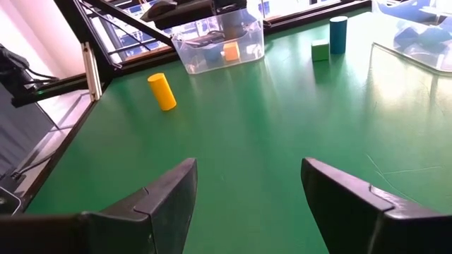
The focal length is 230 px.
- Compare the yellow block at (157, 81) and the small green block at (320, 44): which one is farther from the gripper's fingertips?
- the small green block
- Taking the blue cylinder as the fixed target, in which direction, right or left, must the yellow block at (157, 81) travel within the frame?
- right
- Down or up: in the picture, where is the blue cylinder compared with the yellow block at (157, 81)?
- up
